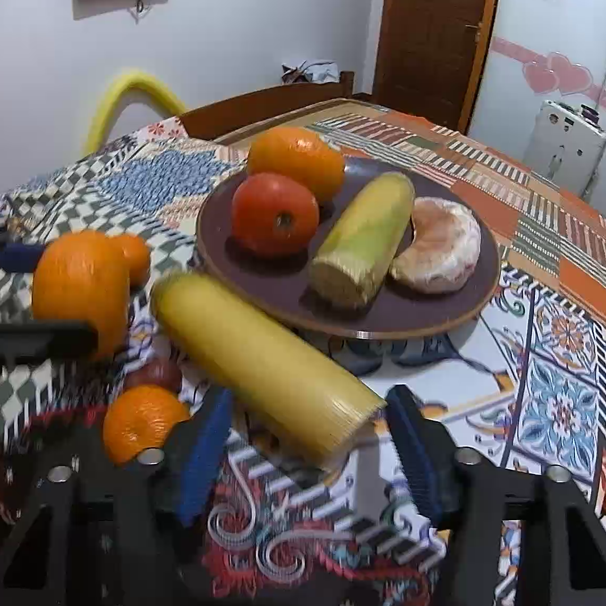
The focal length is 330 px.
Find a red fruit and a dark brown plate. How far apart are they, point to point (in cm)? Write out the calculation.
Red fruit: pixel (272, 211), depth ≈ 15.6 cm
Dark brown plate: pixel (276, 287), depth ≈ 16.8 cm
Offset in the image plane ≈ 3.7 cm
Depth offset = 16.8 - 15.6 = 1.2 cm
Straight-line distance = sqrt(offset in the image plane^2 + depth offset^2) = sqrt(3.7^2 + 1.2^2) = 3.9 cm
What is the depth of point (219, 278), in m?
0.153
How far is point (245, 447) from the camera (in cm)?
12.5
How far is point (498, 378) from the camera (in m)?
0.154
